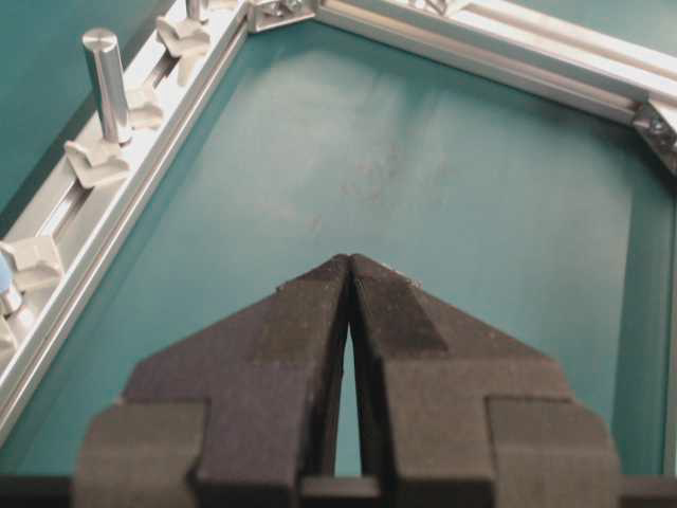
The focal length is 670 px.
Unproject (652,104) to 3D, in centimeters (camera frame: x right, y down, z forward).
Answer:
(16.2, -7.2, 33.3)

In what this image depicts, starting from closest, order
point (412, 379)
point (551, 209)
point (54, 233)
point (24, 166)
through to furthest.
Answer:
point (412, 379) → point (54, 233) → point (24, 166) → point (551, 209)

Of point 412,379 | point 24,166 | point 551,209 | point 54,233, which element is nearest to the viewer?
point 412,379

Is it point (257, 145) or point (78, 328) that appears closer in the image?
point (78, 328)

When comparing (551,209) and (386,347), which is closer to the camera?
(386,347)

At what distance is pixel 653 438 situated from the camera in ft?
0.879

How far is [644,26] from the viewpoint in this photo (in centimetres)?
40.3

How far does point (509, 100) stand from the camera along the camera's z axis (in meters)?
0.351

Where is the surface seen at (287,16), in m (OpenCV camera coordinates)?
(-0.020, -0.119, 0.342)

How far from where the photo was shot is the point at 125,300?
264 mm

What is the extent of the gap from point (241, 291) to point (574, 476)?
217 mm

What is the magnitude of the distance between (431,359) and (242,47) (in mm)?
289

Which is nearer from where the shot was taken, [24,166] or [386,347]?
[386,347]

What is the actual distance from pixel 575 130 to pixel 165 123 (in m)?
0.208

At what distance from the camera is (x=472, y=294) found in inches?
11.38

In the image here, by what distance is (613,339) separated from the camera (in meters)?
0.288

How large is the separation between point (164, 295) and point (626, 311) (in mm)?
199

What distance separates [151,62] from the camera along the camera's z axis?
28.6 cm

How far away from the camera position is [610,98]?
346 millimetres

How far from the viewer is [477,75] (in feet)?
1.169

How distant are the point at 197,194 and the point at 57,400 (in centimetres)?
10.3

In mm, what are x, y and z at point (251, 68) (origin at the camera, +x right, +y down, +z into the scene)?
(-37, -90, 334)

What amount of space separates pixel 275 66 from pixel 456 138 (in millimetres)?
97
